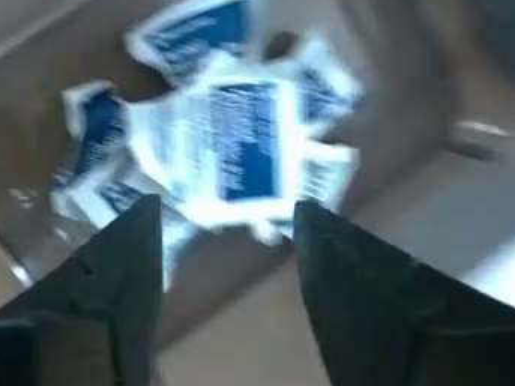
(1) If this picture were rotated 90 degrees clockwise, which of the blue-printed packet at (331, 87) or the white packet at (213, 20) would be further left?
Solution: The blue-printed packet
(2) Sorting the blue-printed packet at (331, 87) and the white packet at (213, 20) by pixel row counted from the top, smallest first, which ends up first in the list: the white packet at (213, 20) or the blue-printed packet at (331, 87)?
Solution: The white packet
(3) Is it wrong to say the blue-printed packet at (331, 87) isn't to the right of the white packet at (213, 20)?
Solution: Yes
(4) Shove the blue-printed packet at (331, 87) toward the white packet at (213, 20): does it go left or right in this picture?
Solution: Left
